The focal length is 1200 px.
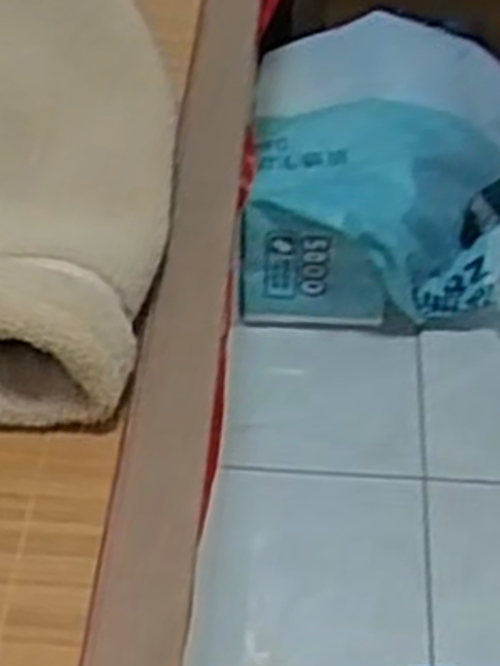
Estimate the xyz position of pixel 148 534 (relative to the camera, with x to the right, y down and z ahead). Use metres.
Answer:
(-0.051, 0.101, 0.597)

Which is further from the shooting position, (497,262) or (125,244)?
(497,262)

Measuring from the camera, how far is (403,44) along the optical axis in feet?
4.940

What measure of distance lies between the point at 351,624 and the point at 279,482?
8.44 inches

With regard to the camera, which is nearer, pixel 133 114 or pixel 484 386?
pixel 133 114

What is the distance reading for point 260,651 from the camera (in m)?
1.063

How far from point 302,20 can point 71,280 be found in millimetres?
940

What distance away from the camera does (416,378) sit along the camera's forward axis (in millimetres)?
1386

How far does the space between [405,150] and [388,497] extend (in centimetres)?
40.4

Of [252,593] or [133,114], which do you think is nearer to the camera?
[133,114]

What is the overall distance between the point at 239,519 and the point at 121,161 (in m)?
0.548

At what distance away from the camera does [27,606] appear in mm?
552

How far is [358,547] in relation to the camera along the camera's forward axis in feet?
3.913

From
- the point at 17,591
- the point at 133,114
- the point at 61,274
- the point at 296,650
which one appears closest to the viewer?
the point at 17,591

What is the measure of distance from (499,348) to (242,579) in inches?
17.98

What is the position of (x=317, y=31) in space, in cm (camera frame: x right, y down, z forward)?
(7.9, -35.7, 150.7)

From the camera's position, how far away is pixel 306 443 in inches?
51.62

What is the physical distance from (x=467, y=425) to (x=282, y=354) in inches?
9.25

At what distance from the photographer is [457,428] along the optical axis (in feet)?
4.344

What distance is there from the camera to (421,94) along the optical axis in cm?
146.1

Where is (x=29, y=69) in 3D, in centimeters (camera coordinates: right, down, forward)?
(-14.1, -16.6, 78.6)

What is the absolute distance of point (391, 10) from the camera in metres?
1.515

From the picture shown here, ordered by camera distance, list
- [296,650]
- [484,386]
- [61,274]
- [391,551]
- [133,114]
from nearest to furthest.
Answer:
[61,274] < [133,114] < [296,650] < [391,551] < [484,386]
